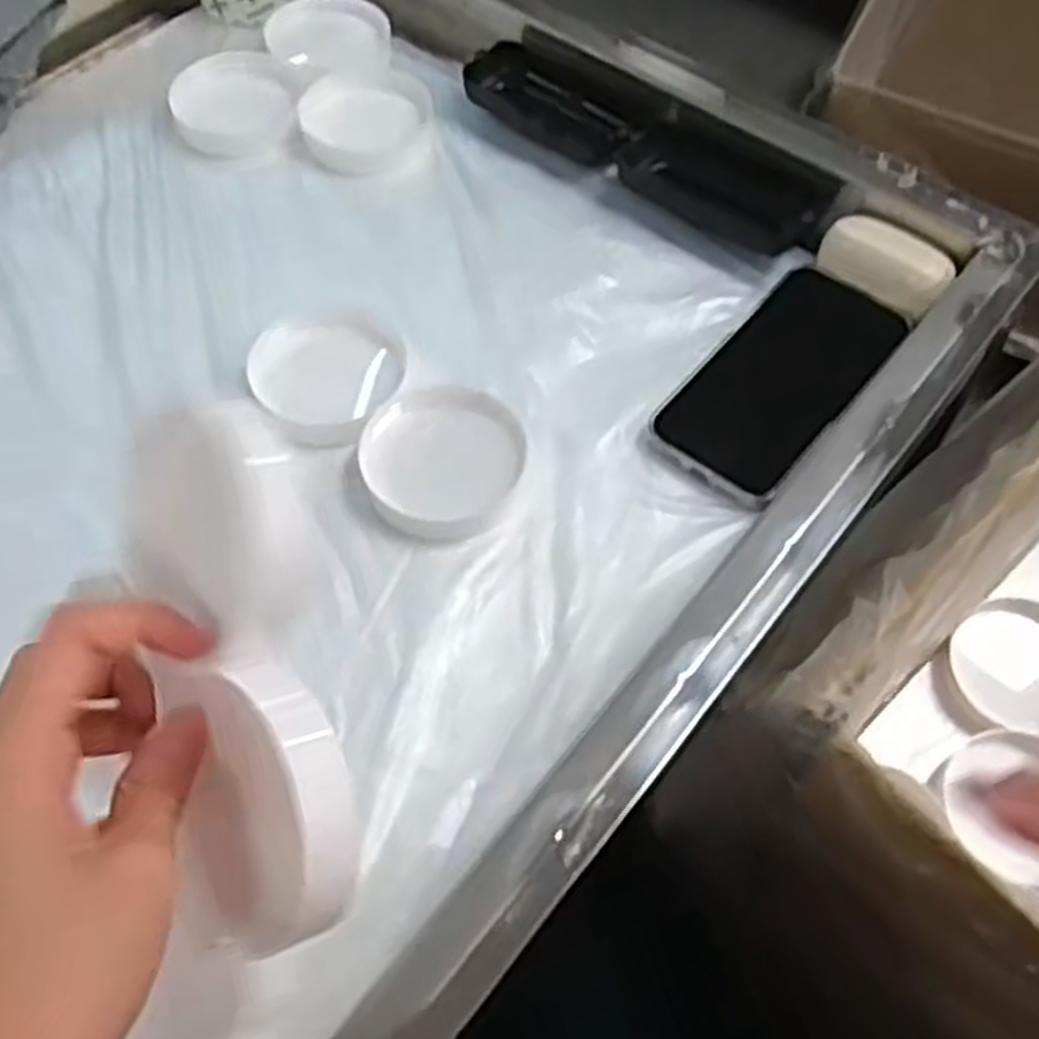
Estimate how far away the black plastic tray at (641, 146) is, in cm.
60.9
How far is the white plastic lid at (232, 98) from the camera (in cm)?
63.0
